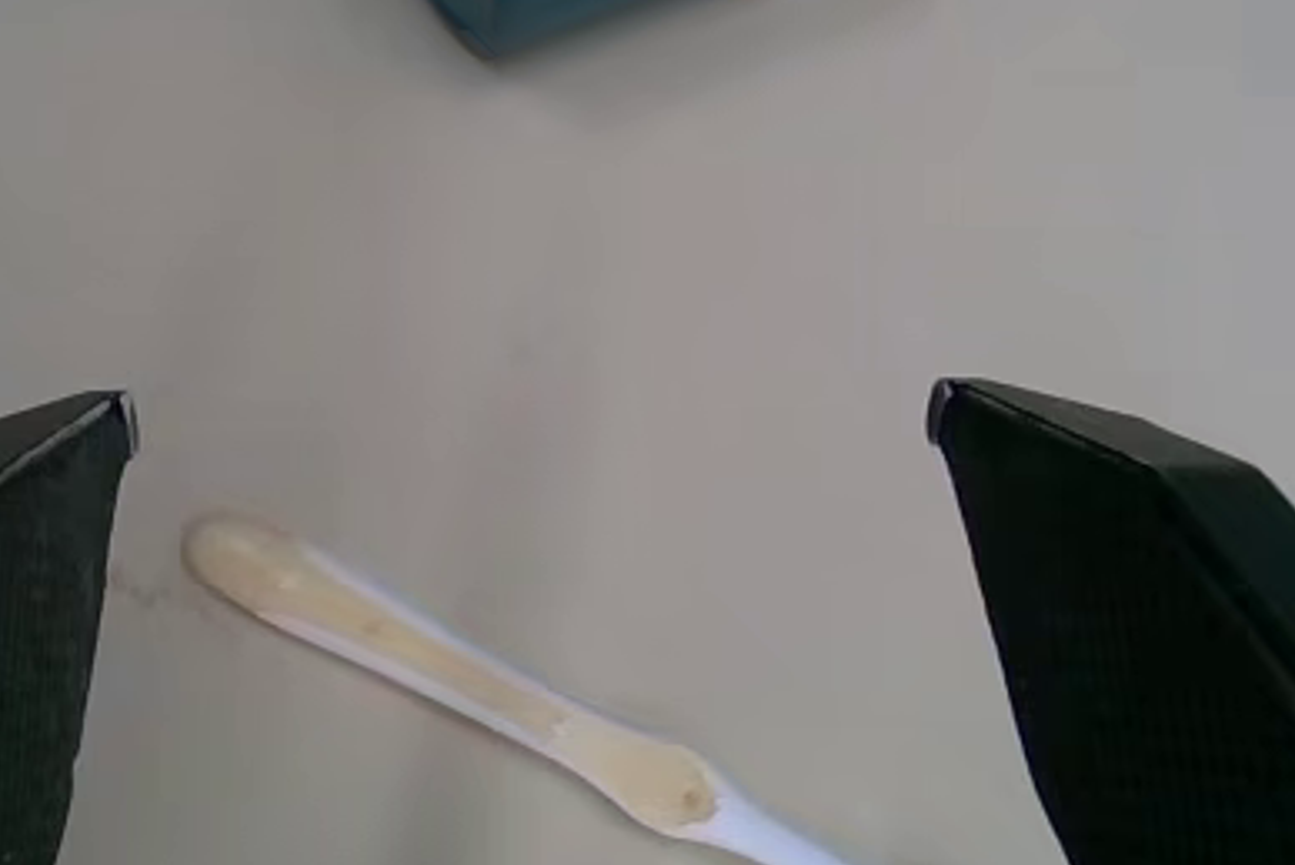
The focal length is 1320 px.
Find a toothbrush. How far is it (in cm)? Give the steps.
Position in the image: (569, 739)
Endpoints: (643, 825), (684, 749)
Size in pixels = √((684 - 643)² + (825 - 749)²) = 86 px
Actual size ≈ 1.6 cm
Depth = focal length · actual size / size in pixels = 1320 · 1.6 / 86 = 24.6 cm
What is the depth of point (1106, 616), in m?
0.077
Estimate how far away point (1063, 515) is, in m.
0.083
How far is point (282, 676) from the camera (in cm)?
25.5
